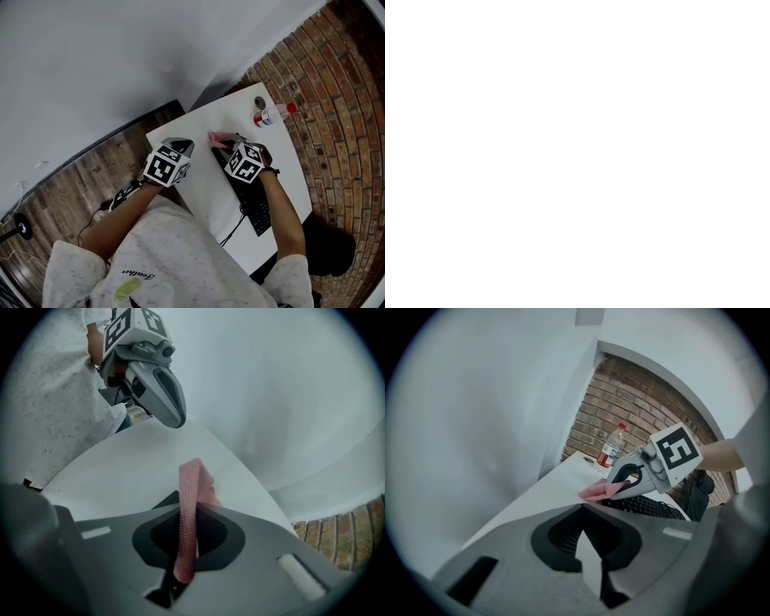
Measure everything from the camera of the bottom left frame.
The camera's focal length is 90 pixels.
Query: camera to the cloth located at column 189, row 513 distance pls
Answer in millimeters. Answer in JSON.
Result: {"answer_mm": 80}
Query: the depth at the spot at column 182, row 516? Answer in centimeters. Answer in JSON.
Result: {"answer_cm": 7.9}
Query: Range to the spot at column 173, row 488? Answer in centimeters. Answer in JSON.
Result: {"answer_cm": 14.2}
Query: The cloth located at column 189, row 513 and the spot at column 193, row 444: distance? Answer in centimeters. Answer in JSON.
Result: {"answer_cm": 14.3}
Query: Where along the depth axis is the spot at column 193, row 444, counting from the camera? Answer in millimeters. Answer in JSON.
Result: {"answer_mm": 197}
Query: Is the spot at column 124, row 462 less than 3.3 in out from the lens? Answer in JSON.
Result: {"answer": false}
